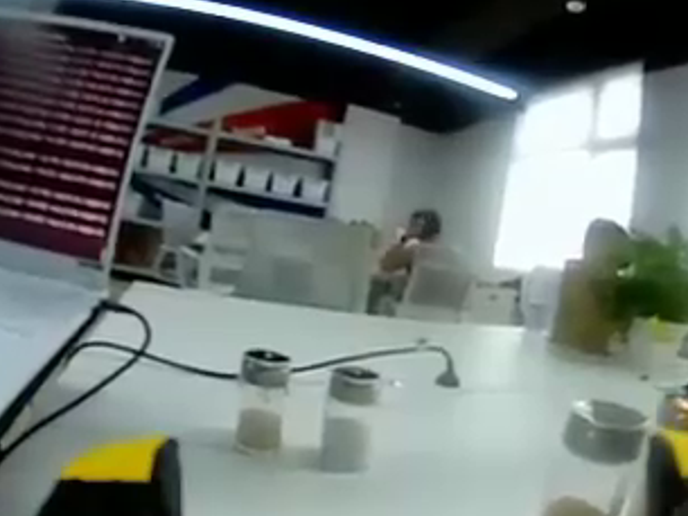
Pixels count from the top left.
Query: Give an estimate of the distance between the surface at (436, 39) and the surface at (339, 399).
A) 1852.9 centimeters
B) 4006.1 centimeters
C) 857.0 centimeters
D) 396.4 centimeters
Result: D
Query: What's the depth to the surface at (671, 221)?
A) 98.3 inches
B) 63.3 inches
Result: A
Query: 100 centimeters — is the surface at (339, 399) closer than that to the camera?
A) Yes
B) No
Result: A
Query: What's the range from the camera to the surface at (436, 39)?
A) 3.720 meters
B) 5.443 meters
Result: A
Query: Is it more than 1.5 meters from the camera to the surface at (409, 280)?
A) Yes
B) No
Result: A
